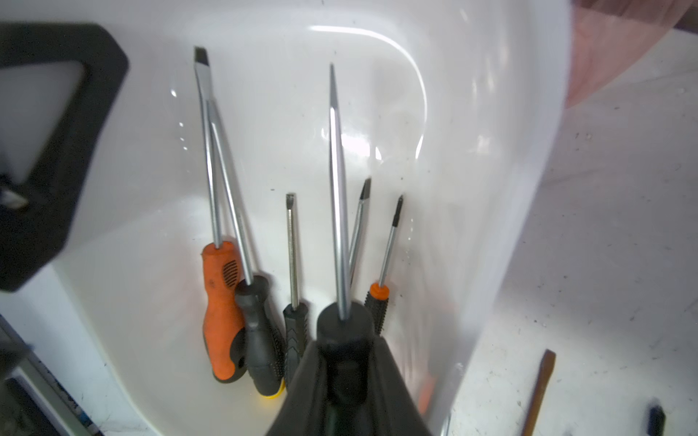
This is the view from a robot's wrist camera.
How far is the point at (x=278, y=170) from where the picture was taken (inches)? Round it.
5

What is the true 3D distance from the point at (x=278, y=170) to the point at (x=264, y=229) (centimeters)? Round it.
3

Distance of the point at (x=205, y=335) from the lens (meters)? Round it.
0.16

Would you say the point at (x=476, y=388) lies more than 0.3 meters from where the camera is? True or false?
False.

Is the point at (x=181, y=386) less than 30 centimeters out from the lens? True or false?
True.

